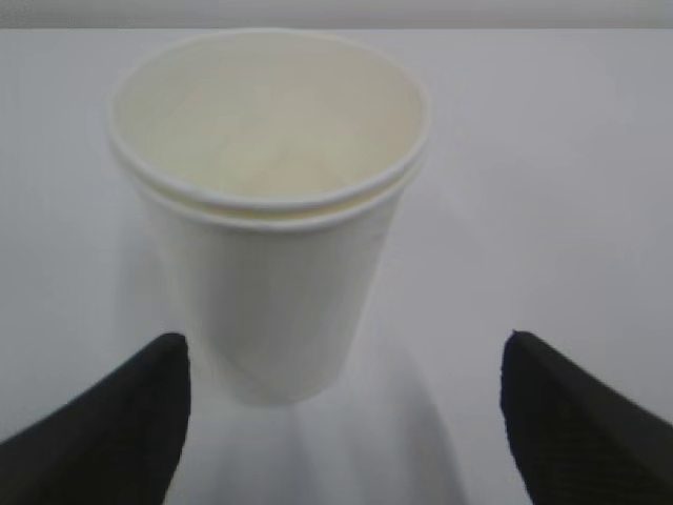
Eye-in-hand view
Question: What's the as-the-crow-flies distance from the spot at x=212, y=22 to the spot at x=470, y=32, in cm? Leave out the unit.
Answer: 18

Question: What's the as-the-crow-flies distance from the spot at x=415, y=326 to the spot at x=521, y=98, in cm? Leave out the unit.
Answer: 19

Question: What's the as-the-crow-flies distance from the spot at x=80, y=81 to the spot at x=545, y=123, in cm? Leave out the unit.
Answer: 26

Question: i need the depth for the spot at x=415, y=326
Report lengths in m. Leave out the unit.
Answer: 0.18

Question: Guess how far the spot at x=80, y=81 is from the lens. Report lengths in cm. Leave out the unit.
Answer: 28

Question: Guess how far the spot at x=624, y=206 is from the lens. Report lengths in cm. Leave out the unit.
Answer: 25

